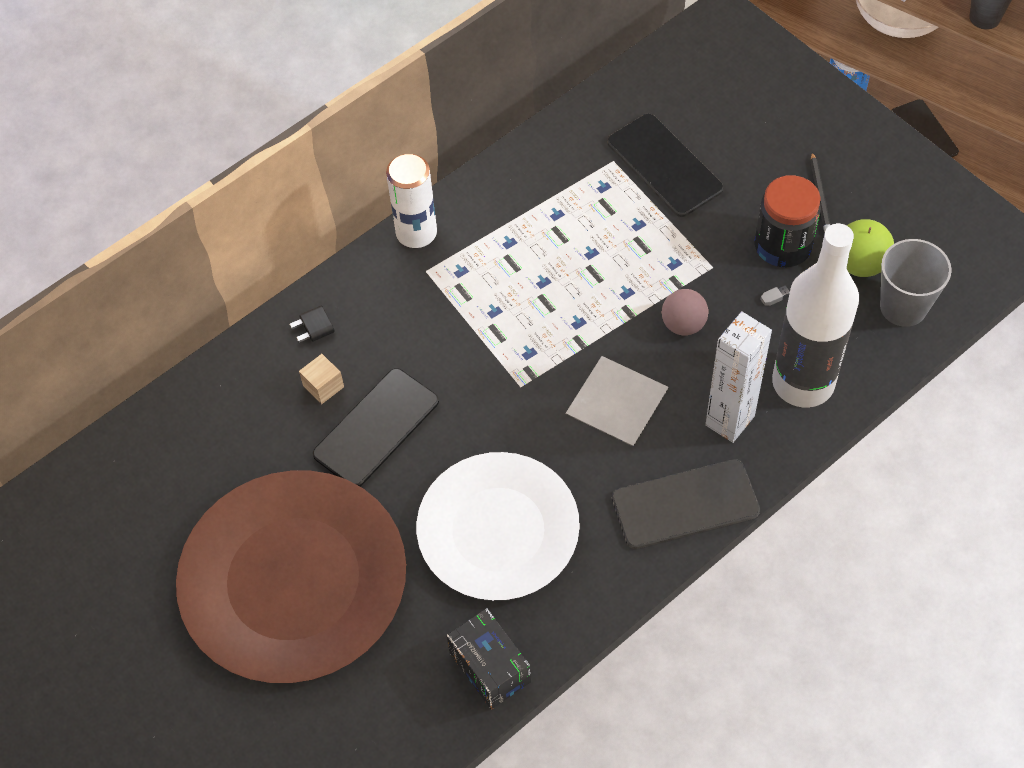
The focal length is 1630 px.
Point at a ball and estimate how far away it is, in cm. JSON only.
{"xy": [685, 312], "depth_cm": 195.9}
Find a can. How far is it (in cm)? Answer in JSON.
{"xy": [412, 200], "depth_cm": 199.0}
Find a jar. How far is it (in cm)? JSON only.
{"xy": [787, 221], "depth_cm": 196.5}
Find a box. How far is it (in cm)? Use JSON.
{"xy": [737, 376], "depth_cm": 180.2}
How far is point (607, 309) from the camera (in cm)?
202.6
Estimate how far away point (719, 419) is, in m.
1.904
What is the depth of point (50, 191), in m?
3.201
